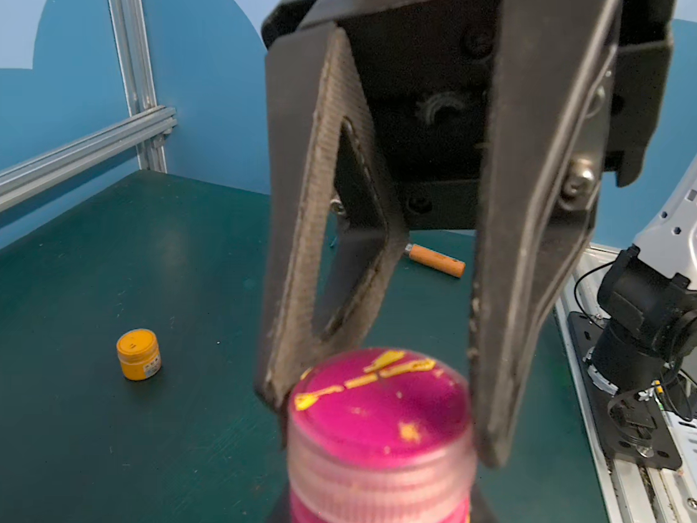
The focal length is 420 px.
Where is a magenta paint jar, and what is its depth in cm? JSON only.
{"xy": [379, 432], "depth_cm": 6.4}
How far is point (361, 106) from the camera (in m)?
0.108
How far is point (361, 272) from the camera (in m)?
0.113
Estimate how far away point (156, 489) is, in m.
0.316
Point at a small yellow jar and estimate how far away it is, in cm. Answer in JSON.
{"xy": [138, 352], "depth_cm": 37.8}
